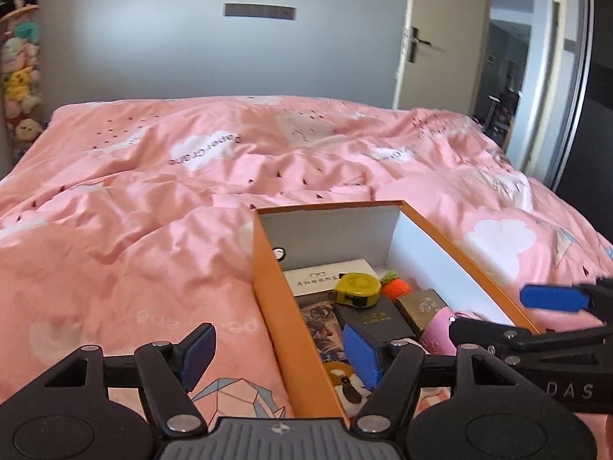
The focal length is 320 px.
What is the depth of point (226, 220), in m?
0.47
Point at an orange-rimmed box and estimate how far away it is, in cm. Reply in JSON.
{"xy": [385, 233], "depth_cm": 45.3}
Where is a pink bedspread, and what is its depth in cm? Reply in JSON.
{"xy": [116, 237], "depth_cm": 41.8}
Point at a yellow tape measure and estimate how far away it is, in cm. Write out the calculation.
Position in the image: (356, 290)
Endpoints: (336, 285), (379, 294)
Apparent size = √((379 − 336)² + (294 − 285)²) = 44 px
Physical size ≈ 5.2 cm
Distance = focal length × physical size / apparent size = 320 × 5.2 / 44 = 37.8 cm
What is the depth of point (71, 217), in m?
0.41
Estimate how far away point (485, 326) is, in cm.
14.4
